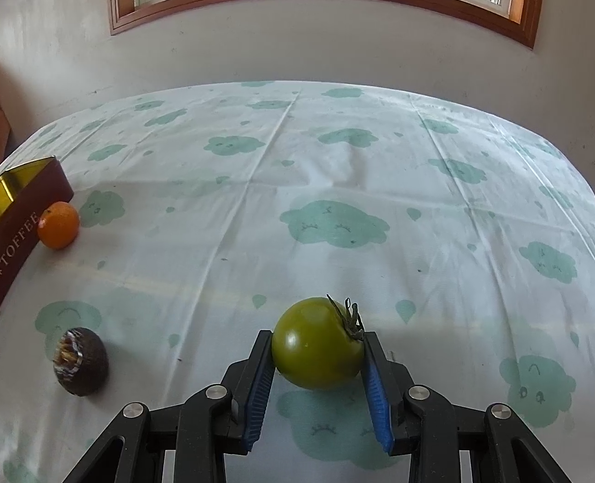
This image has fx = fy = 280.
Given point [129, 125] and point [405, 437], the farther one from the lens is point [129, 125].
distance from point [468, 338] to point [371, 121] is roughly 28.2 centimetres
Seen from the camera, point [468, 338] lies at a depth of 12.6 centimetres.
